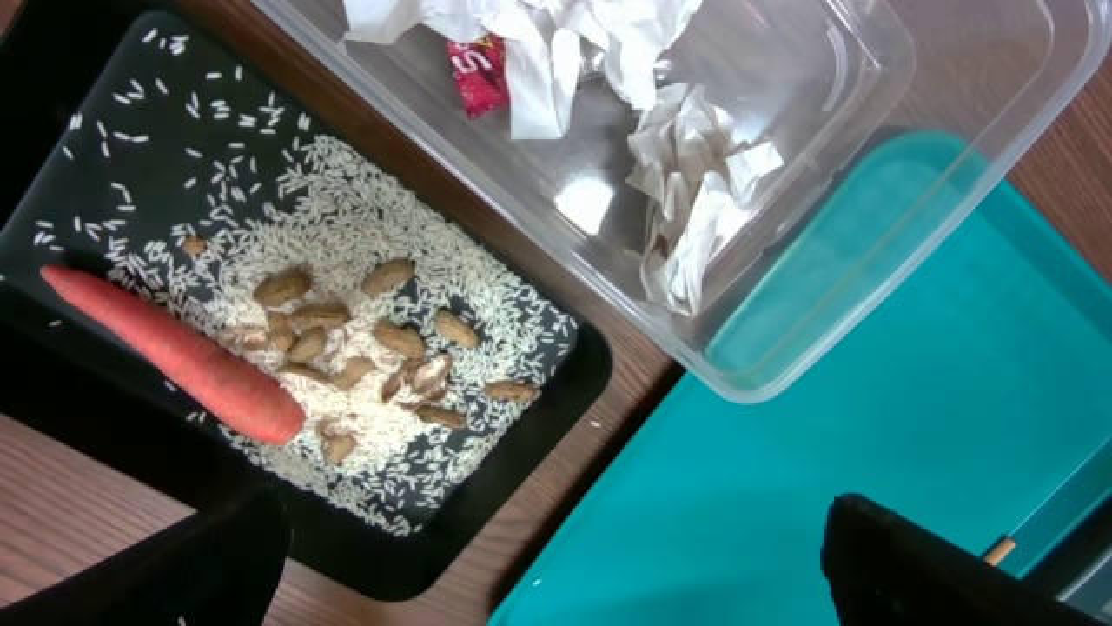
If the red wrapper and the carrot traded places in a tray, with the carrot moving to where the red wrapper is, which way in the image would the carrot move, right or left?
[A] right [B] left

A

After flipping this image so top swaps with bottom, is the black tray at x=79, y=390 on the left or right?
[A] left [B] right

A

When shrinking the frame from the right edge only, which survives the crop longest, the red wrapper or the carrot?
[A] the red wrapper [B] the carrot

B

